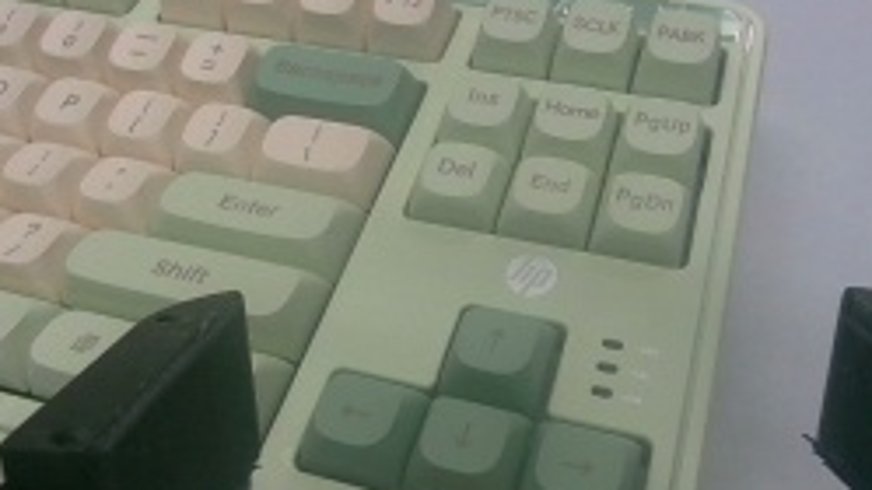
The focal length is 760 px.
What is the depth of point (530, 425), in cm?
12.9
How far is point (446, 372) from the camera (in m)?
0.135
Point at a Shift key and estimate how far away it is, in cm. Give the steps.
Location: (134, 274)
Edge pixels: (67, 259), (316, 320)
Apparent size = √((316 − 67)² + (320 − 259)²) = 256 px
True size ≈ 5.0 cm
Distance = focal length × true size / apparent size = 760 × 5.0 / 256 = 14.8 cm
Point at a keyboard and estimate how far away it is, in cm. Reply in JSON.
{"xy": [82, 127], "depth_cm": 16.9}
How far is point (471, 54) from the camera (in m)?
0.180
